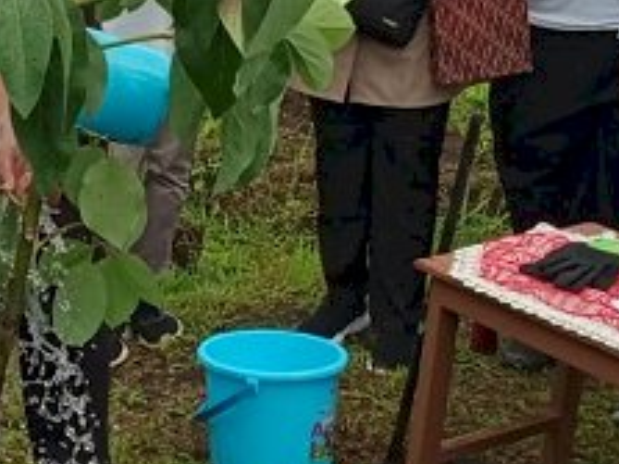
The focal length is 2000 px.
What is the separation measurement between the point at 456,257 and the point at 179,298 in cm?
136

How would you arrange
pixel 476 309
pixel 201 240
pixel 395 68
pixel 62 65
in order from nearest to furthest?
1. pixel 62 65
2. pixel 476 309
3. pixel 395 68
4. pixel 201 240

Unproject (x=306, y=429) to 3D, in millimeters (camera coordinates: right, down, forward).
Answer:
(-6, 388, 3983)

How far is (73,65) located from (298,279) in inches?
122

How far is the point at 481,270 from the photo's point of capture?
12.5ft

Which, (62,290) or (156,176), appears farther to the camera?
(156,176)

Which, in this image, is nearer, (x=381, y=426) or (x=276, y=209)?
(x=381, y=426)

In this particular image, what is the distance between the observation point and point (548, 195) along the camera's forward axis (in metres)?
4.75

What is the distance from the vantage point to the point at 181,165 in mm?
4746

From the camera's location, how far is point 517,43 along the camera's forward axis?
14.7 ft

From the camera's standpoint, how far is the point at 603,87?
15.1ft

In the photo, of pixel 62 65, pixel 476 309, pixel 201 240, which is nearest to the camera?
pixel 62 65

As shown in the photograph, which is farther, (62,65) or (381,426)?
(381,426)

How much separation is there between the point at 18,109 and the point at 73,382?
1252mm

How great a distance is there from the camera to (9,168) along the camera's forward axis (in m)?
2.59

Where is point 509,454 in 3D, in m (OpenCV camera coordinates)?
(0.43, 0.48, 4.39)

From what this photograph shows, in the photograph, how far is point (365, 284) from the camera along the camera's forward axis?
4862 mm

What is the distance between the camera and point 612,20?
14.8ft

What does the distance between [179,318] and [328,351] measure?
991mm

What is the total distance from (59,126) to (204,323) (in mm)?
2753

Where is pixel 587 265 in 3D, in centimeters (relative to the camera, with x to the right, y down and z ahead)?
(52, 6, 379)

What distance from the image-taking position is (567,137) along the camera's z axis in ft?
15.4

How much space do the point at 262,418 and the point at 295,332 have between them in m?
0.60
